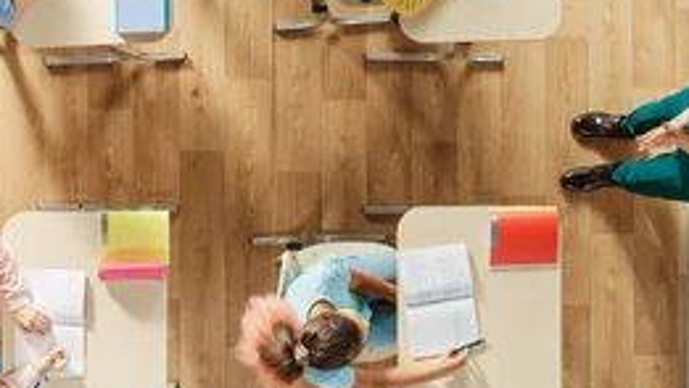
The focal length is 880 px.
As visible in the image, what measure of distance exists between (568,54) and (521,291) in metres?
1.09

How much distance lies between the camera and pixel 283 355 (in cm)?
218

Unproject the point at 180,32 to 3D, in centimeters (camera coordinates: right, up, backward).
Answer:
(-60, 59, -315)

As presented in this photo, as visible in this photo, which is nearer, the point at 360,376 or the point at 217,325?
the point at 360,376

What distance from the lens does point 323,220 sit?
10.6 ft

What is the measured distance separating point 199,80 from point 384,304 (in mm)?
1085

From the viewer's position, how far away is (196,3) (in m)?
3.15

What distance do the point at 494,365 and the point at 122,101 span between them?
1.58 metres

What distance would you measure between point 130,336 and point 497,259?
43.0 inches

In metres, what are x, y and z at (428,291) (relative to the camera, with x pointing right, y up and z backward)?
(0.24, -0.28, -2.59)

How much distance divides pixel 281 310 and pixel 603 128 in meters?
1.54

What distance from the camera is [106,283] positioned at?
253cm

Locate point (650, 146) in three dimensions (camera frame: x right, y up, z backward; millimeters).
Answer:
(876, 142, -2651)

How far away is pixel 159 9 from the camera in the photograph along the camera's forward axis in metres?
2.46

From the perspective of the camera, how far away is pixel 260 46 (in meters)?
3.18

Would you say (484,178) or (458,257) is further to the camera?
(484,178)

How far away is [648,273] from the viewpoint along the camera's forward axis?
336 cm

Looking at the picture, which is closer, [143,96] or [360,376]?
[360,376]

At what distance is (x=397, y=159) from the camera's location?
10.7 feet

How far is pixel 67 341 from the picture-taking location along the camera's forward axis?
8.20 feet

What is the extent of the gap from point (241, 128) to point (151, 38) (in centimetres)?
73
